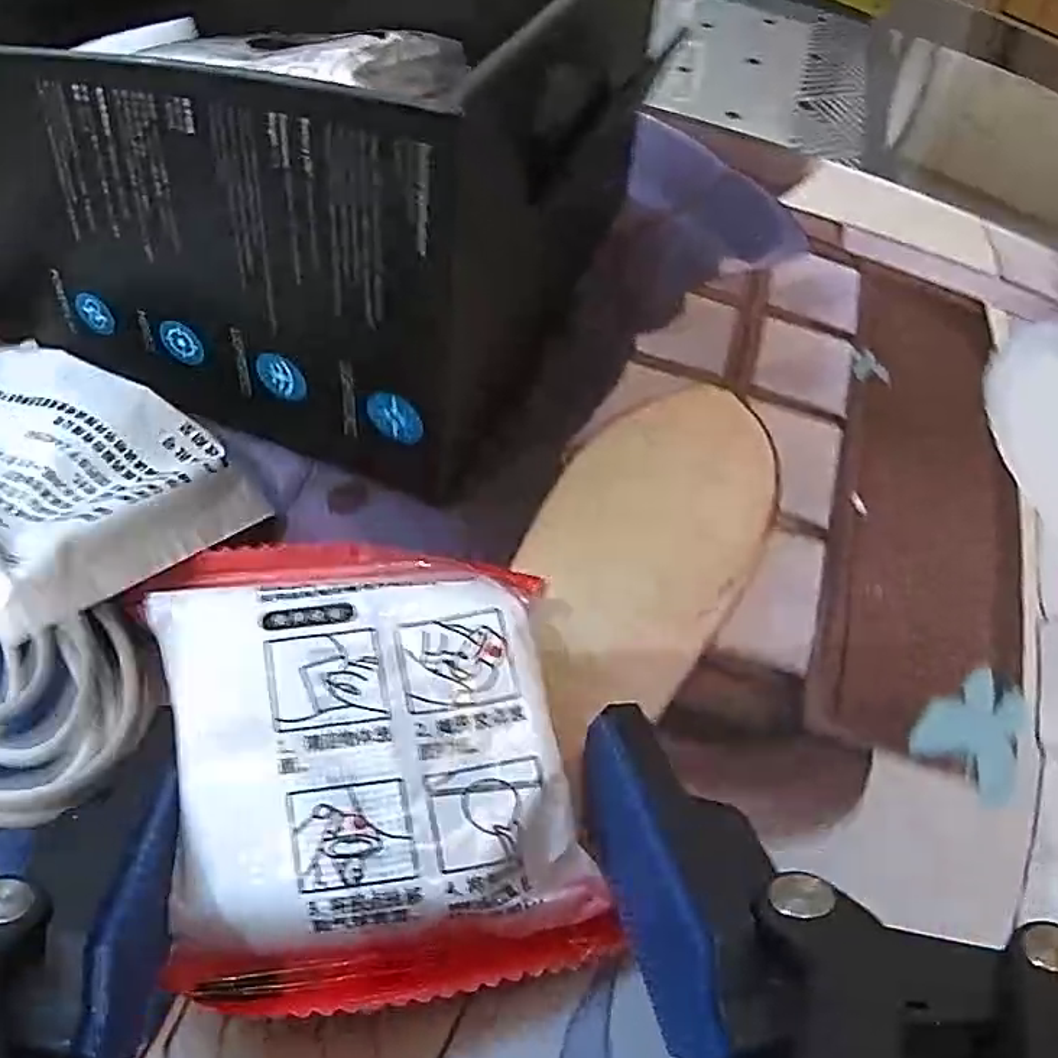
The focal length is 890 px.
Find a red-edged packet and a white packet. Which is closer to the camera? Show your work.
Red-edged packet: pixel (375, 792), depth ≈ 9.8 cm
White packet: pixel (38, 480), depth ≈ 12.1 cm
Compare the depths: 9.8 < 12.1
Answer: red-edged packet
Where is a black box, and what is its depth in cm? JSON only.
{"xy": [336, 271], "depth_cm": 11.9}
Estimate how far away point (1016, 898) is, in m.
0.104
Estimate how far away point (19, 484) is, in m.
0.119
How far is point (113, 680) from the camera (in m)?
0.119
